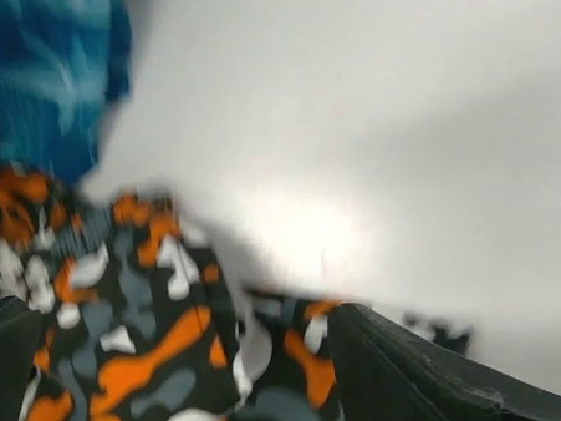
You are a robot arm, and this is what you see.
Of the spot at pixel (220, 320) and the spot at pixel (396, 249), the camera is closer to the spot at pixel (220, 320).
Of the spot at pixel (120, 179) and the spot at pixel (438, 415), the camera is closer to the spot at pixel (438, 415).
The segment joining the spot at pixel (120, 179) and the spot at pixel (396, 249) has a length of 19.1 cm.
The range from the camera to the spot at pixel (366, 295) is 32.3 cm.
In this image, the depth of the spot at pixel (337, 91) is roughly 34.4 cm.
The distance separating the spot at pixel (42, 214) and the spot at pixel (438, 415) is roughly 32.9 cm.
